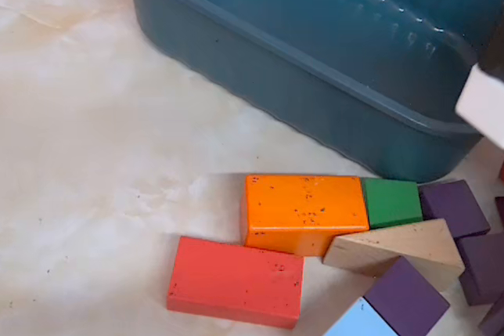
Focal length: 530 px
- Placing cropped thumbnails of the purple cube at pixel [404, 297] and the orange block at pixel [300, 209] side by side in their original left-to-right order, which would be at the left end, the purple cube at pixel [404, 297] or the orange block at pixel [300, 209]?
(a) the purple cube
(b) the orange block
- (b) the orange block
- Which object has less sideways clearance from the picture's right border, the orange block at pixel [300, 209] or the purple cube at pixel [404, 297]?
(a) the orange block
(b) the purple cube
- (b) the purple cube
